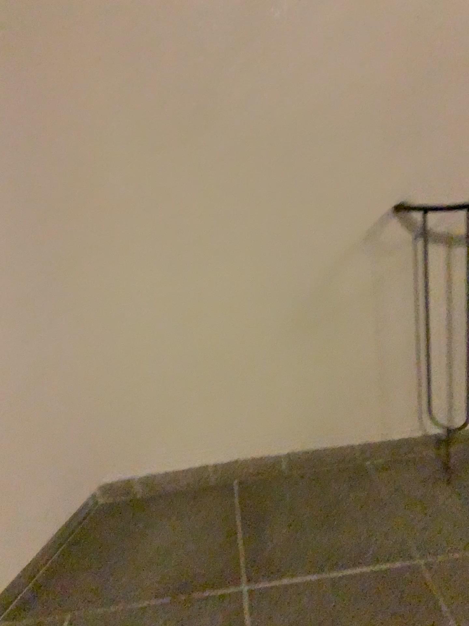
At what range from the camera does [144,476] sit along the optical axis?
2158mm

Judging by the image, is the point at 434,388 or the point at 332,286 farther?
the point at 434,388

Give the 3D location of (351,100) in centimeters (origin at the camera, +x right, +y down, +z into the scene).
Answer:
(41, -71, 178)

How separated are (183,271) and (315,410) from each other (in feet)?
2.58

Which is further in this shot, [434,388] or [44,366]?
[434,388]

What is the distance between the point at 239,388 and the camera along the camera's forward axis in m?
2.08

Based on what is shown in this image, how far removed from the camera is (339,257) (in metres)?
1.94

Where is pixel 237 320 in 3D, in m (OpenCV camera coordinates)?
(0.01, 0.05, 2.00)

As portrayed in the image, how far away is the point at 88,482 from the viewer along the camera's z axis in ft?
6.74

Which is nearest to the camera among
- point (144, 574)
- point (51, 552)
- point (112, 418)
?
point (144, 574)

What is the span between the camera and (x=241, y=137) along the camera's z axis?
1.81 metres

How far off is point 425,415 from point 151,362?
45.1 inches

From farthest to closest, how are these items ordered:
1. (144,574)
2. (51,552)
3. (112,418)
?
1. (112,418)
2. (51,552)
3. (144,574)

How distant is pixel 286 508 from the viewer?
6.25ft

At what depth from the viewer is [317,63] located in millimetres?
1745

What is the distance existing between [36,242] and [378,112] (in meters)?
1.27

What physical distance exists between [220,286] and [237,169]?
17.0 inches

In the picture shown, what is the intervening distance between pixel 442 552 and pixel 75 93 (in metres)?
1.89

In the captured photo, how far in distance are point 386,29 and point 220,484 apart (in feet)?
5.79

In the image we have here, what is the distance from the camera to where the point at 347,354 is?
6.76 feet

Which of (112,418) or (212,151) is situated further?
(112,418)

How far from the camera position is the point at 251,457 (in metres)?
2.17

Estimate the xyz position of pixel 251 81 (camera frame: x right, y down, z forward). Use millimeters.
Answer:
(61, -760, 1754)
